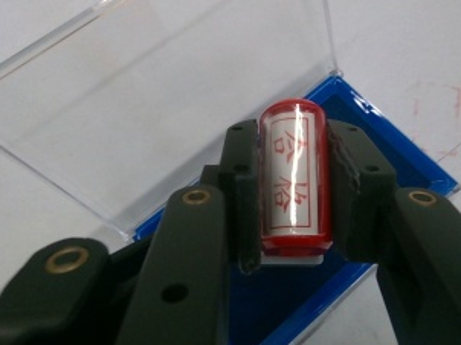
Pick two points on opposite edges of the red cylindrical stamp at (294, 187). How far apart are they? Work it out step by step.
Physical size ≈ 4.9 cm
Edge pixels: (292, 99), (296, 258)
Size in the image = √((296 − 292)² + (258 − 99)²) = 159 px
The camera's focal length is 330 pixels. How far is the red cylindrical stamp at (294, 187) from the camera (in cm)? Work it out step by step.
Depth = focal length × physical size ÷ size in the image = 330 × 4.9 ÷ 159 = 10.2 cm
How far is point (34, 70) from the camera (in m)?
0.21
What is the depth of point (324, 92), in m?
0.17
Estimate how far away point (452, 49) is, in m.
0.20
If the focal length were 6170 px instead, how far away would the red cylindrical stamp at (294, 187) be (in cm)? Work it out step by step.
Depth = focal length × physical size ÷ size in the image = 6170 × 4.9 ÷ 159 = 190.1 cm
